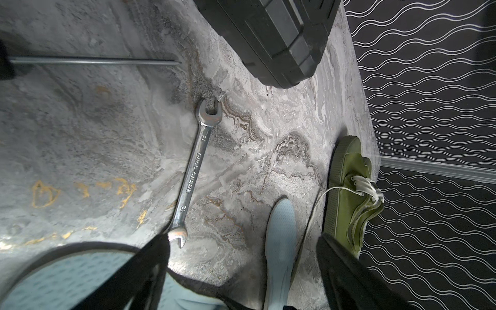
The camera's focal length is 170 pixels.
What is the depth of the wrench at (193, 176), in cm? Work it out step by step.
Physical span ≈ 12.8 cm
Opposite edges: (178, 239), (209, 113)
Span in the image = √((209 − 178)² + (239 − 113)²) = 130 px
Depth = focal length × physical span ÷ span in the image = 170 × 12.8 ÷ 130 = 16.7 cm
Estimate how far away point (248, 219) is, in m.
0.248
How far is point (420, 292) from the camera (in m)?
0.603
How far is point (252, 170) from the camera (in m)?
0.243
